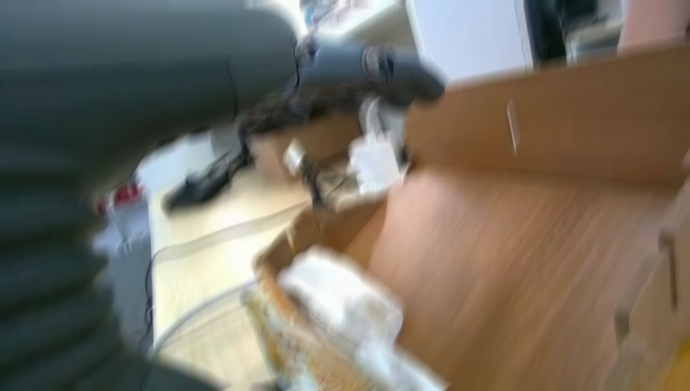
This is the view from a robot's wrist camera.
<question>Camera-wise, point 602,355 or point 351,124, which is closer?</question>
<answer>point 602,355</answer>
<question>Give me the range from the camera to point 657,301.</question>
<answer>roughly 80 millimetres</answer>
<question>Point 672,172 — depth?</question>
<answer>roughly 123 millimetres</answer>
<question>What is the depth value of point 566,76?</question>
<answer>roughly 139 millimetres</answer>
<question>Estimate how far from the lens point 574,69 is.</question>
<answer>roughly 136 millimetres</answer>
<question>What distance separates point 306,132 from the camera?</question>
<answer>roughly 706 millimetres</answer>
